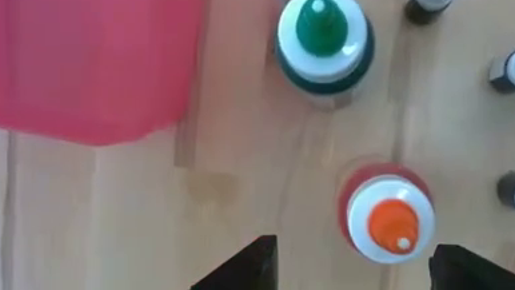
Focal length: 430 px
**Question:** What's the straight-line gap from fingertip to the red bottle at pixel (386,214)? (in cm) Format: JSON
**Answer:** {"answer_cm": 2.3}

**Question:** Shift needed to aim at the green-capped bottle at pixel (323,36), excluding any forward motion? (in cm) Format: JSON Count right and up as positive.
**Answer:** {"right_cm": -0.9, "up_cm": 5.2}

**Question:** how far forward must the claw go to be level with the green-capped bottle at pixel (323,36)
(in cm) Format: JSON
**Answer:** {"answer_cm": 3.4}

